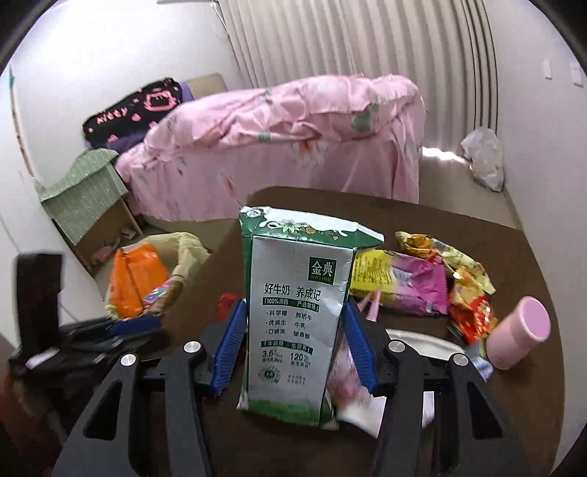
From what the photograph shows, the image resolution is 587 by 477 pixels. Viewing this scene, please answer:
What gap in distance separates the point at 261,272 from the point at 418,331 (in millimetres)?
181

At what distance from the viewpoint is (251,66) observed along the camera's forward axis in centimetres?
202.7

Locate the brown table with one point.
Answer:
(514,422)

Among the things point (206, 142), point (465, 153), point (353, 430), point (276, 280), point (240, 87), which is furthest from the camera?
point (240, 87)

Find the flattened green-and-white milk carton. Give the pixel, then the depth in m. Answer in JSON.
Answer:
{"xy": [294, 312], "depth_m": 0.117}

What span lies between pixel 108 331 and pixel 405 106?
86.9cm

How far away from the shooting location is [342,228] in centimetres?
11.8

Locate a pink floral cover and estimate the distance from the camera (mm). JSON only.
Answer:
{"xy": [279, 147], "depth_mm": 497}

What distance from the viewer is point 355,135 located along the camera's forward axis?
381 mm

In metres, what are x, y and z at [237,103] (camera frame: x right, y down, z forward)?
(-0.186, -0.468, 0.622)

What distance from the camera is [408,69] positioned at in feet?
4.356

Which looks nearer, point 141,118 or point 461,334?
point 461,334

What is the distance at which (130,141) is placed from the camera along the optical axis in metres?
1.336

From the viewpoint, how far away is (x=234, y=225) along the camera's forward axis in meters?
0.359

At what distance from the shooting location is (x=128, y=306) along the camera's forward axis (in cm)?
29.7

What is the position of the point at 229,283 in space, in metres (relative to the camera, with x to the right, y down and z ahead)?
(-0.080, 0.045, 0.272)

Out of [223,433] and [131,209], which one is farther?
[131,209]

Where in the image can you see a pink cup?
[521, 338]

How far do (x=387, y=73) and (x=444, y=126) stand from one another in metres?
0.691

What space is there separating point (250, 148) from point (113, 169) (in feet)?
4.316

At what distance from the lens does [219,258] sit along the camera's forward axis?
30.6cm

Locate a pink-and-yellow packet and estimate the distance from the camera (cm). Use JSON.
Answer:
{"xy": [404, 283], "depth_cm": 22.3}
